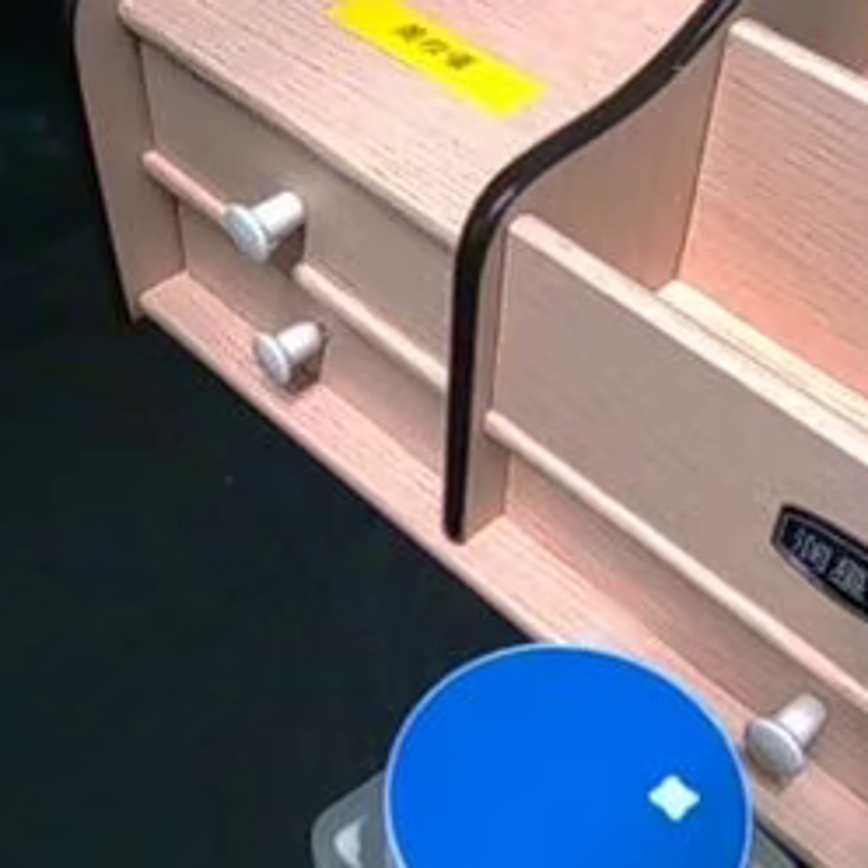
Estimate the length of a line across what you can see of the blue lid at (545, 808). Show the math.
True size ≈ 5.3 cm
Opposite edges: (386, 808), (750, 808)
Size in pixels = 750 − 386 = 364 px
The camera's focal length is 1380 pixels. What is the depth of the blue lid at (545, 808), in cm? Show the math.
Distance = focal length × true size ÷ size in pixels = 1380 × 5.3 ÷ 364 = 20.1 cm
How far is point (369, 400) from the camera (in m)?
0.30
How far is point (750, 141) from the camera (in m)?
0.26
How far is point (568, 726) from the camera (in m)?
0.21
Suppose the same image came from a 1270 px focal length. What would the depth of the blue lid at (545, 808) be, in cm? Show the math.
Distance = focal length × true size ÷ size in pixels = 1270 × 5.3 ÷ 364 = 18.5 cm
